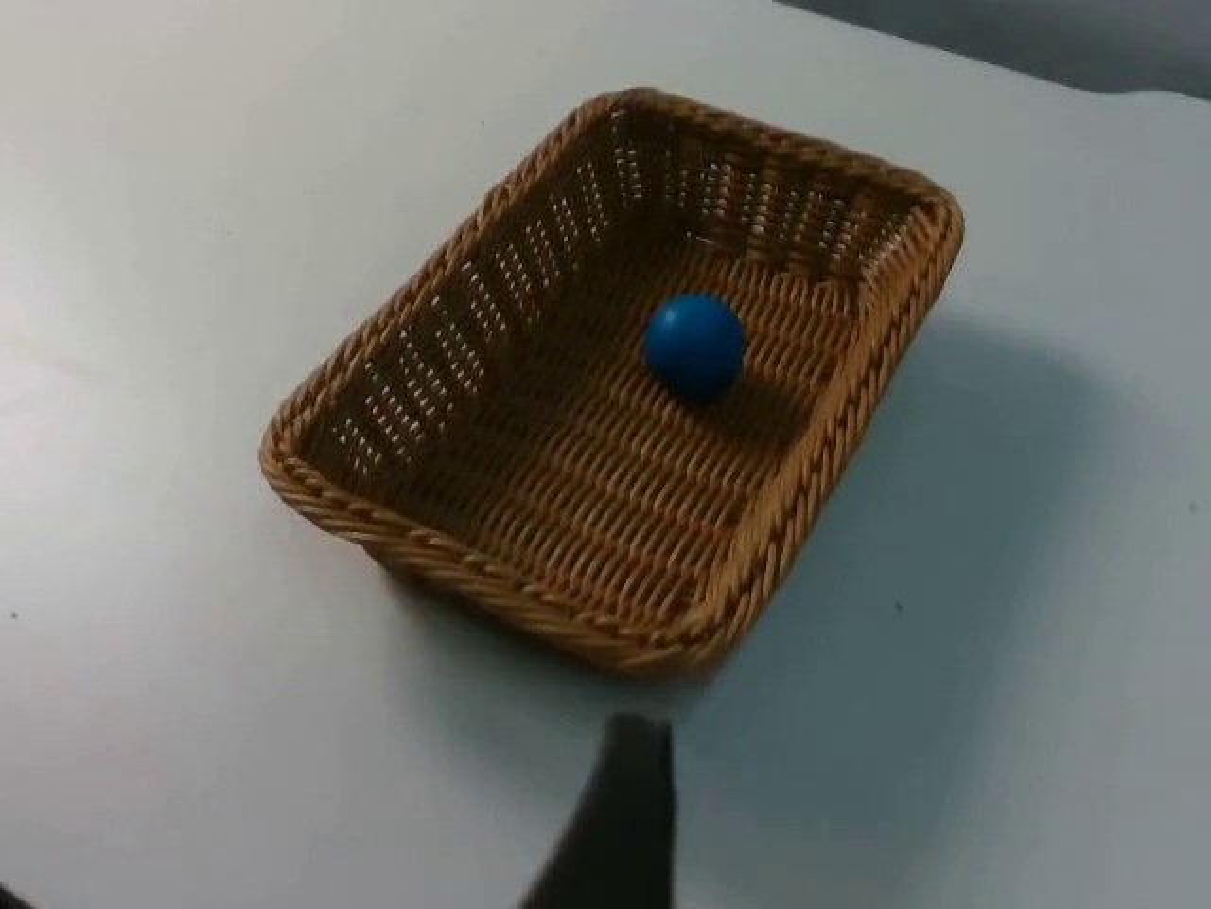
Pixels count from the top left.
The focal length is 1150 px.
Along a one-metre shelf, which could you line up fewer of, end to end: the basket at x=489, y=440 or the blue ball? the basket
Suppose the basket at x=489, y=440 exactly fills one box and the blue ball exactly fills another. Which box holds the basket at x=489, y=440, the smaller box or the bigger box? the bigger box
